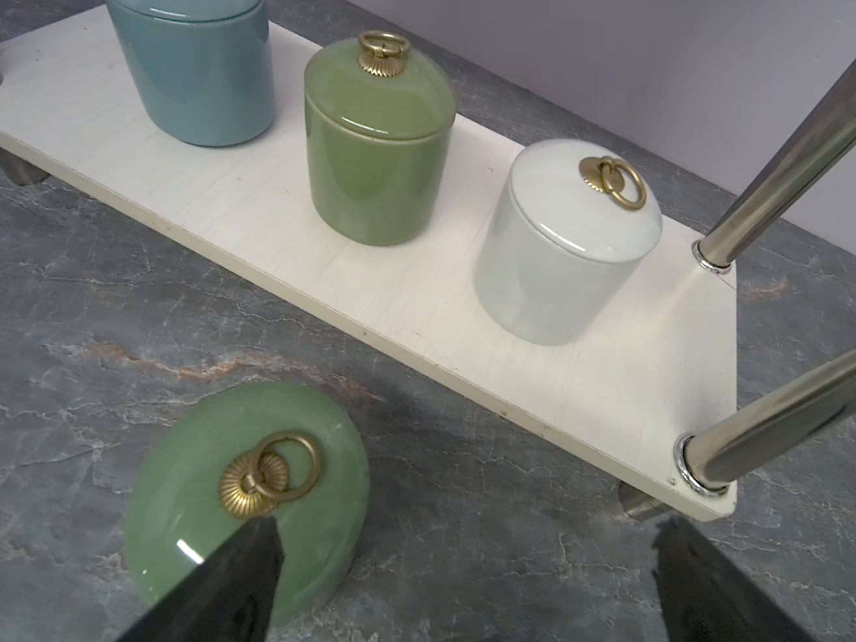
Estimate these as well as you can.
Q: Which way would a fan aimed from the light green glossy ceramic canister at (273,428) at the white tea canister at (578,221) push the air, right or left as seen by the camera?
A: right
Q: Dragging the mouse pointer from the light green glossy ceramic canister at (273,428) to the white tea canister at (578,221) in this image, which way would it move, right or left?
A: right
Q: A horizontal line sweeps up the photo from the bottom edge. Which of the light green glossy ceramic canister at (273,428) or the pale blue canister at (186,6) does it touch first?
A: the light green glossy ceramic canister
Q: When adding a border on one side to centre the pale blue canister at (186,6), which side gets the border, left or right?
A: left
